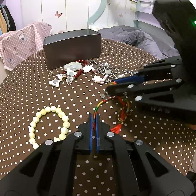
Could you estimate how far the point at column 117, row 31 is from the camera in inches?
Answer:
45.0
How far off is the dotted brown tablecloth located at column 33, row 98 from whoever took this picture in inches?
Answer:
5.8
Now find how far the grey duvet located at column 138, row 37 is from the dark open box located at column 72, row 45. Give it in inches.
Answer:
41.8
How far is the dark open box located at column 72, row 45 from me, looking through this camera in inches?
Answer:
7.1
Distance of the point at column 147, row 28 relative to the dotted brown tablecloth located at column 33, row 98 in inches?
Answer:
86.1
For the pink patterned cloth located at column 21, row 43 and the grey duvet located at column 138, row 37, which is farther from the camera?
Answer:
grey duvet
